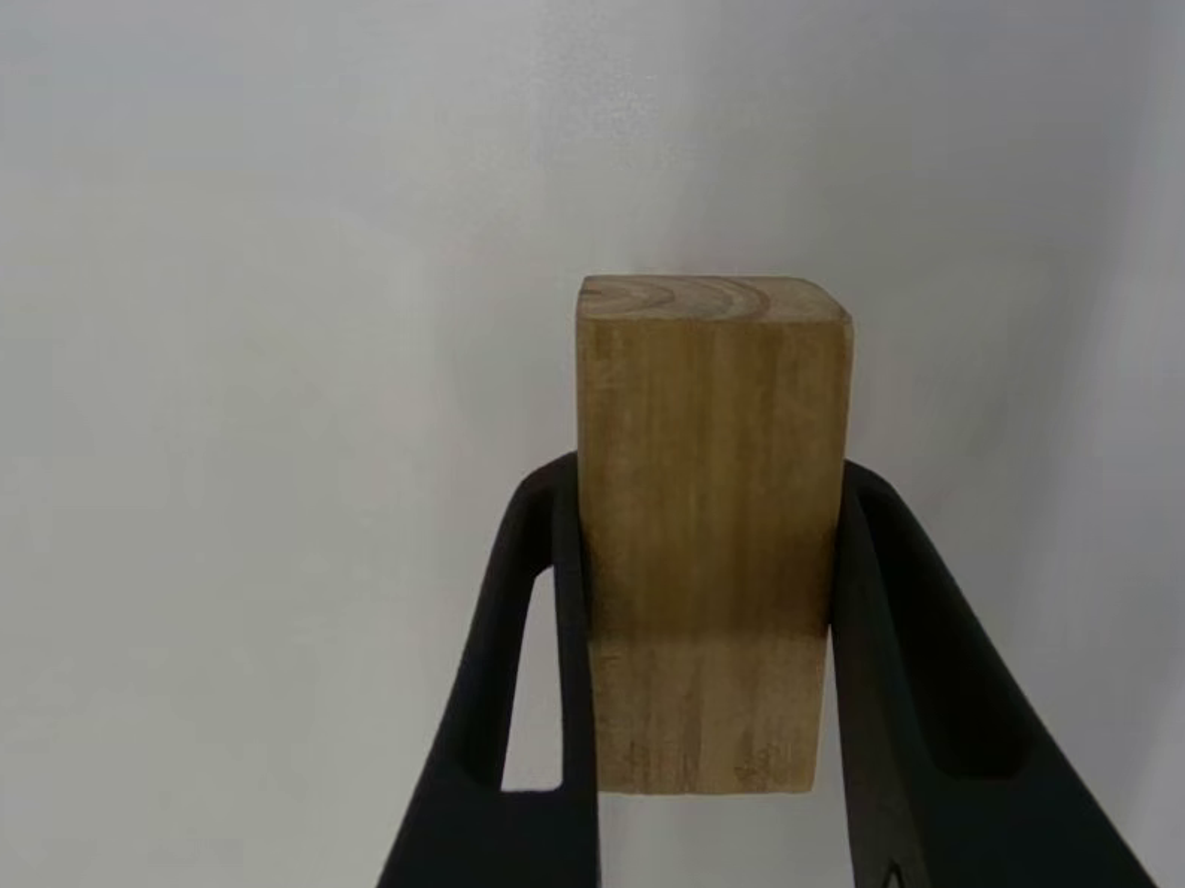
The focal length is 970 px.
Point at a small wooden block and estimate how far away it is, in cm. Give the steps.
Location: (715, 354)
Edge pixels: (584, 535), (833, 535)
Apparent size = 833 - 584 = 249 px
Actual size ~ 2.9 cm
Depth = focal length * actual size / apparent size = 970 * 2.9 / 249 = 11.3 cm
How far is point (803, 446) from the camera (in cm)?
10.7
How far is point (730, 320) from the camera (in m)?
0.102
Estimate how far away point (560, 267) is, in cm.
14.5
